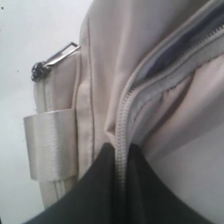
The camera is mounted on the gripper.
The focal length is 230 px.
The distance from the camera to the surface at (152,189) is 7.9cm.
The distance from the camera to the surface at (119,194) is 10.0cm.
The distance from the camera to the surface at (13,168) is 27.5cm.
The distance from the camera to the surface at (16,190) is 27.1cm.
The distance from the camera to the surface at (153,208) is 6.7cm.
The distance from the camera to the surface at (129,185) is 8.4cm.
